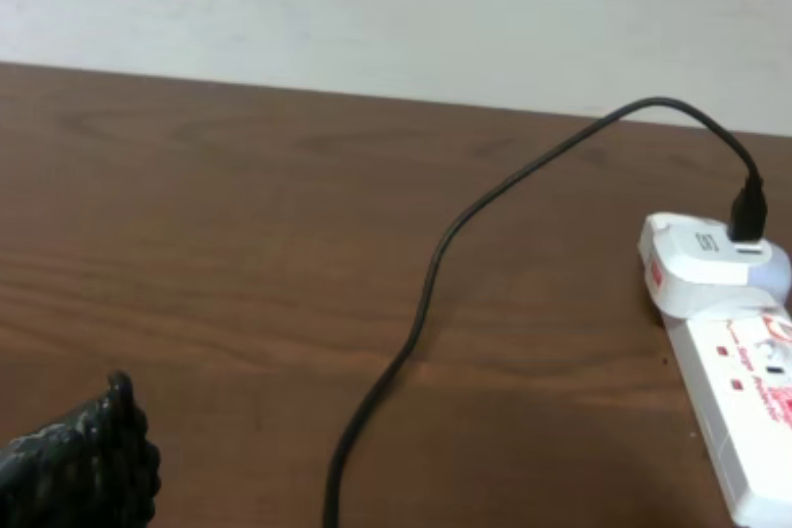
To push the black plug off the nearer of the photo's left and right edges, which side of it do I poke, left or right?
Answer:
Left.
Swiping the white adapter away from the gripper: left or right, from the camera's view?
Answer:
Right.
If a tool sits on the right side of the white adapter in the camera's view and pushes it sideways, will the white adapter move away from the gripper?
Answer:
No.
